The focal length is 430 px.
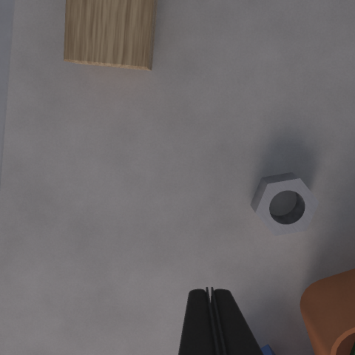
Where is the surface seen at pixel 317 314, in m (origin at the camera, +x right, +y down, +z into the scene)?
(0.082, 0.080, 0.254)

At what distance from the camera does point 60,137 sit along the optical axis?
0.841 ft

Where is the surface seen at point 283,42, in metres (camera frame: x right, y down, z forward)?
(0.060, -0.077, 0.247)

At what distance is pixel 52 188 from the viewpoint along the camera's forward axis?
0.864 ft

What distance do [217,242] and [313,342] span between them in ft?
0.284

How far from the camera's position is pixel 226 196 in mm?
266

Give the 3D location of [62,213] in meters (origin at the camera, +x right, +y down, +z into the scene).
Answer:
(-0.072, 0.022, 0.267)

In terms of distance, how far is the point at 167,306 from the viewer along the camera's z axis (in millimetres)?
282

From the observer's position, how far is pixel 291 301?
0.926ft

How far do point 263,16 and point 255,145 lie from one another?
7.3cm

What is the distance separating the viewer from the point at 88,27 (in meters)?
0.203

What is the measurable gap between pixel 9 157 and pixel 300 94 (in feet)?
0.584

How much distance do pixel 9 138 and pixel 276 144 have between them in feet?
0.527

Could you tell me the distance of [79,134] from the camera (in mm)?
256

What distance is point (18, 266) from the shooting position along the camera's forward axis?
274 millimetres

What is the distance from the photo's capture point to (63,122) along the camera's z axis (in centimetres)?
25.4
